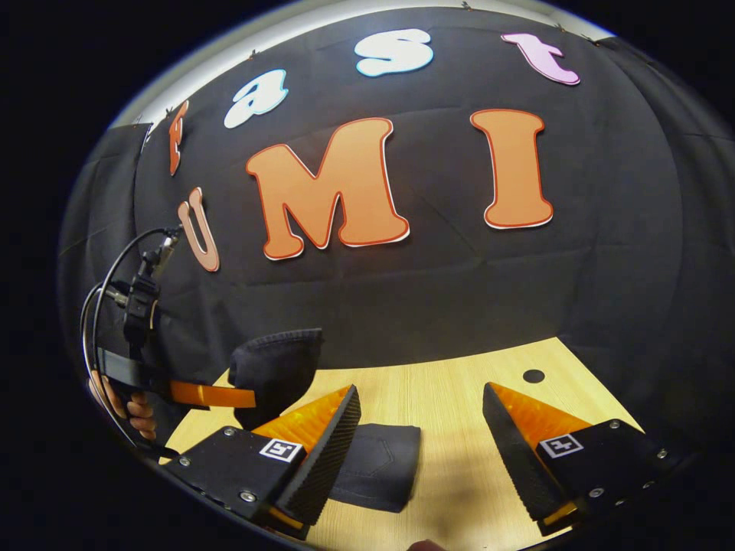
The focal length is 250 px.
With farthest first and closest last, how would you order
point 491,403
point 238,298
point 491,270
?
point 238,298 > point 491,270 > point 491,403

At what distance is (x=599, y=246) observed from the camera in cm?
39.2

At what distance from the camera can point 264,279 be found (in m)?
0.59

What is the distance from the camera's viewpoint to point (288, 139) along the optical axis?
0.45 metres

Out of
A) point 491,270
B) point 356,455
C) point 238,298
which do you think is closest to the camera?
point 356,455

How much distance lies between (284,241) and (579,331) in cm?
84.1

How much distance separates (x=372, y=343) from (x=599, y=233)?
66.1 centimetres

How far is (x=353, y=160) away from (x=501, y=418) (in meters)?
0.50

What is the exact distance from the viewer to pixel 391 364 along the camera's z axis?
2.034 feet

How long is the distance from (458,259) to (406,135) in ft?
1.02

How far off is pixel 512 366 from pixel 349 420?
21.36 inches

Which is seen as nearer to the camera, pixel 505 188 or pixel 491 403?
pixel 491 403

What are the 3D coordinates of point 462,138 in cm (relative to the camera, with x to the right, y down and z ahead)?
(17.0, -31.0, 38.3)

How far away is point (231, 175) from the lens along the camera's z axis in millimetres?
507

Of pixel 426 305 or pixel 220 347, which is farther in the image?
pixel 220 347

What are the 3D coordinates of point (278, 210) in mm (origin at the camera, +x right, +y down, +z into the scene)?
(-205, -162, 509)

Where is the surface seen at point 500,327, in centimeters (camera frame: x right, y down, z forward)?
(32.5, 14.7, 53.0)

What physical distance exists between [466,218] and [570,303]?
0.39 metres

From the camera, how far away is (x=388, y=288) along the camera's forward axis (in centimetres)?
53.1

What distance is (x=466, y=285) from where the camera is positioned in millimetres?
499

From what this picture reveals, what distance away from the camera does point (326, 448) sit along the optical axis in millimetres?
81

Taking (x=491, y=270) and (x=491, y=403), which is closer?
(x=491, y=403)

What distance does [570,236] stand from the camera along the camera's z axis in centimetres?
40.7
